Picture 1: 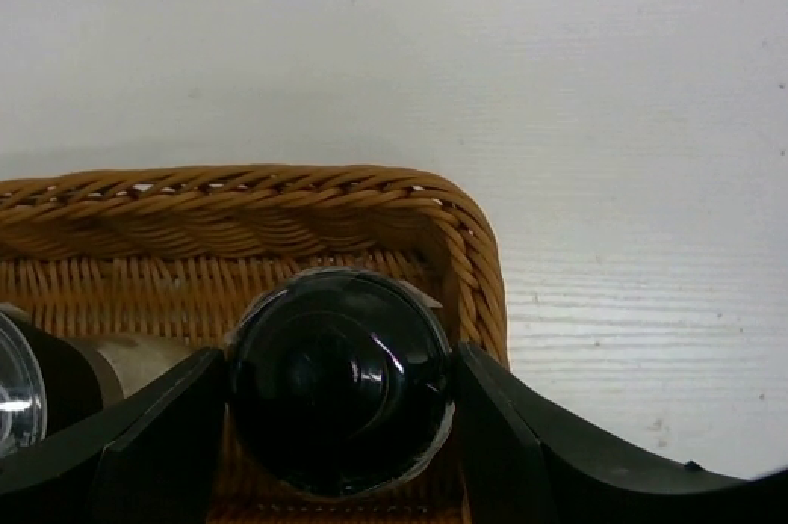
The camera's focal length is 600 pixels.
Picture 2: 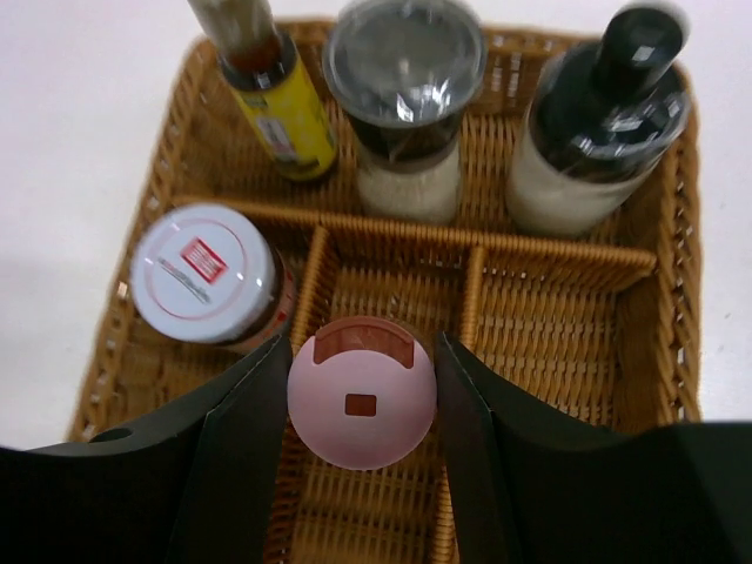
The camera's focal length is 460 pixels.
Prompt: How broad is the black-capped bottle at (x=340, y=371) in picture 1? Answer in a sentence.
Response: The physical width of the black-capped bottle at (x=340, y=371) in picture 1 comes out to 0.051 metres.

